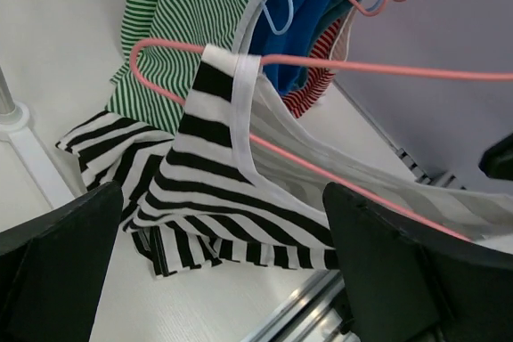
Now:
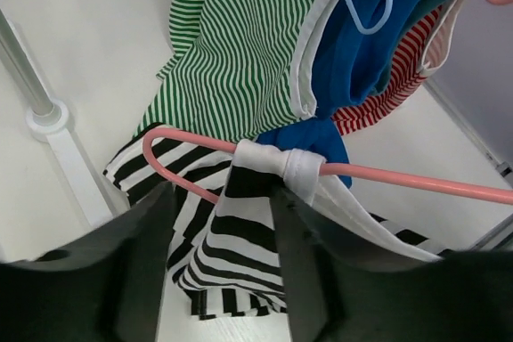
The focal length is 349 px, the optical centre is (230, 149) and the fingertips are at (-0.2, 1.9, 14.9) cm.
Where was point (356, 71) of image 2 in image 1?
[281, 69]
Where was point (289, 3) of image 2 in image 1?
[225, 15]
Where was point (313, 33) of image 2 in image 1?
[245, 37]
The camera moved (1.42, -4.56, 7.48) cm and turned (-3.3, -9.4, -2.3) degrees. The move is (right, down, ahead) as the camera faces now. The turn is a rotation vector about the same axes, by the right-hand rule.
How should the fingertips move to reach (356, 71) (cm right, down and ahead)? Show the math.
Match in image 1: (281, 69)
Lens distortion: small
With the camera's turn undone = (281, 69) rotated by (3.3, 9.4, 2.3) degrees = (347, 47)
Parallax in y = 47 − 71 = -24 px
Pixels from centre = 47 − 149 = -102 px
Depth = (focal length × move down − pixels from centre × move ahead) / parallax = (349 × (-4.56) − (-102) × 7.48) / (-24) = (-1591.44 − (-762.96)) / (-24) = -828.48 / (-24) = 34.5 cm
Right of the camera = (x − centre x) × depth / focal length = (356 − 230) × 34.5 / 349 = 12.5 cm
Down from the camera = (y − centre y) × depth / focal length = (71 − 149) × 34.5 / 349 = -7.7 cm
Offset = (right, down, depth) − fingertips = (12.5, -7.7, 34.5) − (-0.2, 1.9, 14.9) = (12.7, -9.6, 19.6) cm
Between the fingers? no
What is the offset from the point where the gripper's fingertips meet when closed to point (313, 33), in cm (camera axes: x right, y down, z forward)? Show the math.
Match in image 1: (245, 37)
Lens distortion: small
With the camera's turn undone = (245, 37) rotated by (3.3, 9.4, 2.3) degrees = (309, 13)
Parallax in y = 13 − 33 = -20 px
Pixels from centre = 13 − 149 = -136 px
Depth = (focal length × move down − pixels from centre × move ahead) / parallax = (349 × (-4.56) − (-136) × 7.48) / (-20) = (-1591.44 − (-1017.28)) / (-20) = -574.16 / (-20) = 28.7 cm
Right of the camera = (x − centre x) × depth / focal length = (313 − 230) × 28.7 / 349 = 6.8 cm
Down from the camera = (y − centre y) × depth / focal length = (33 − 149) × 28.7 / 349 = -9.5 cm
Offset = (right, down, depth) − fingertips = (6.8, -9.5, 28.7) − (-0.2, 1.9, 14.9) = (7.0, -11.4, 13.8) cm
Between the fingers? no
